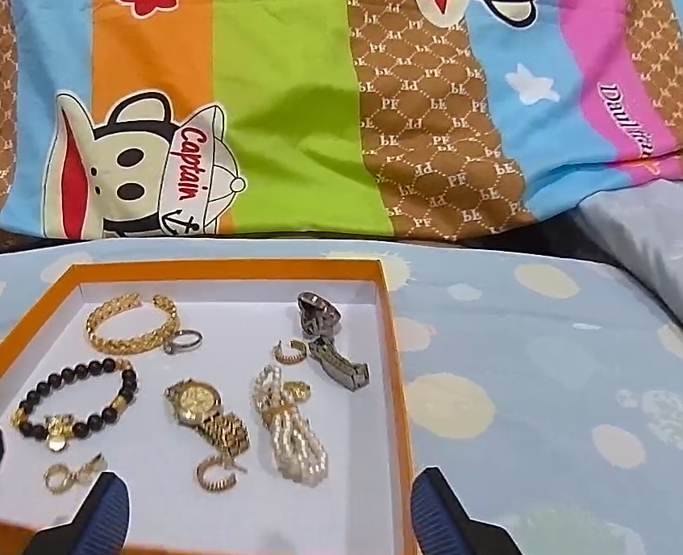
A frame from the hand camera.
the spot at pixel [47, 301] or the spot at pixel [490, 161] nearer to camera the spot at pixel [47, 301]
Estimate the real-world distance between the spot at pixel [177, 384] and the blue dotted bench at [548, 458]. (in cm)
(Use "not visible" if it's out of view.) 18.3 cm
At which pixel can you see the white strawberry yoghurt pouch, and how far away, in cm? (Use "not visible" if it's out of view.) not visible
